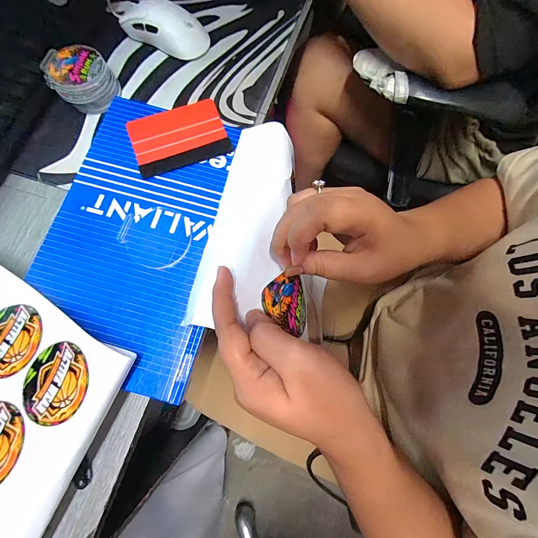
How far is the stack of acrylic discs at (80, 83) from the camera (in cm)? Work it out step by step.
Opposite edges: (49, 49), (110, 105)
Real span ≈ 10.0 cm
Apparent span = √((110 − 49)² + (105 − 49)²) = 83 px
Focal length ≈ 280 px
Distance = focal length × real span ÷ apparent span = 280 × 10.0 ÷ 83 = 33.7 cm
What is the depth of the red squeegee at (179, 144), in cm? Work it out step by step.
Opposite edges: (133, 151), (223, 123)
Real span ≈ 10.2 cm
Apparent span = √((223 − 133)² + (151 − 123)²) = 94 px
Distance = focal length × real span ÷ apparent span = 280 × 10.2 ÷ 94 = 30.4 cm
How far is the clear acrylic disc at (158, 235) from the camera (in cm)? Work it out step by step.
Opposite edges: (116, 238), (192, 238)
Real span ≈ 7.6 cm
Apparent span = 192 − 116 = 76 px
Distance = focal length × real span ÷ apparent span = 280 × 7.6 ÷ 76 = 28.0 cm
